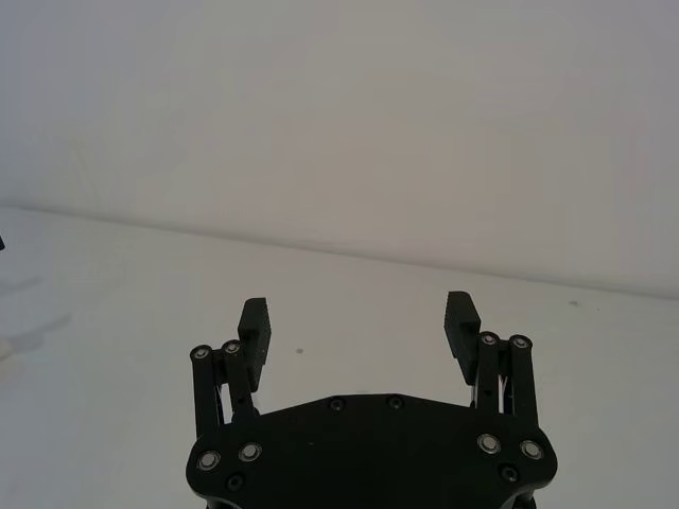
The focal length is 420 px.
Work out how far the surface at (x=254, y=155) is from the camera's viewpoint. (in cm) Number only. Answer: 55.4
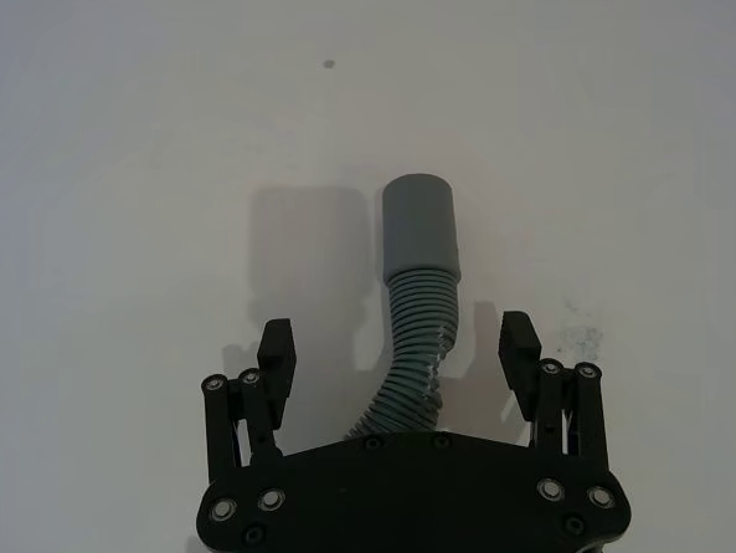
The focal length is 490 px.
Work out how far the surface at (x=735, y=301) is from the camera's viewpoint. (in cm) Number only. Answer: 21.3
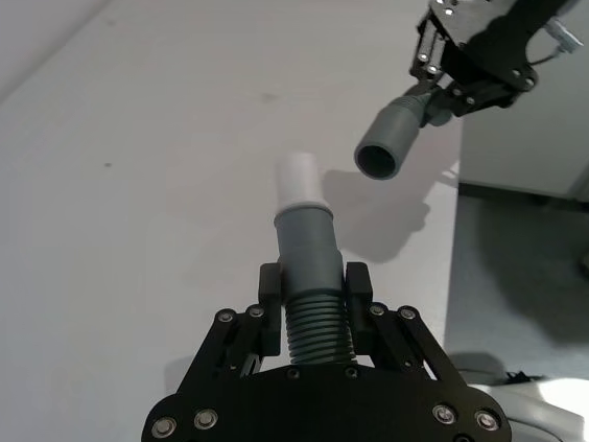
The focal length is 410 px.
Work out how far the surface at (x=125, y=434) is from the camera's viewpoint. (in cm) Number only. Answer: 26.1
